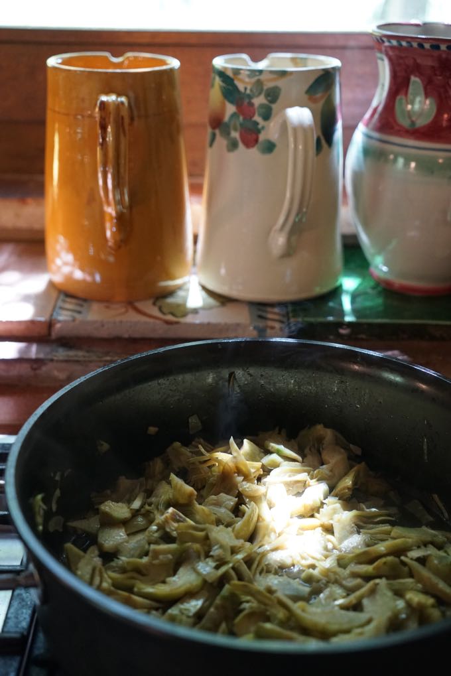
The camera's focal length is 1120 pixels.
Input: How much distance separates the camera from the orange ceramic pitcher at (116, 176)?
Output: roughly 34.0 inches
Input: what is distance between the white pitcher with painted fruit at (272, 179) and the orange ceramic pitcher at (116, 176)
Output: roughly 4.9 inches
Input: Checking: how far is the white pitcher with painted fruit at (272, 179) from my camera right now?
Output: roughly 35.0 inches
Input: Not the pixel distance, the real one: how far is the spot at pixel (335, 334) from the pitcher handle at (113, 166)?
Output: roughly 8.8 inches
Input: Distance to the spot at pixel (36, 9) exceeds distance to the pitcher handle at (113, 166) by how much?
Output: roughly 7.9 inches
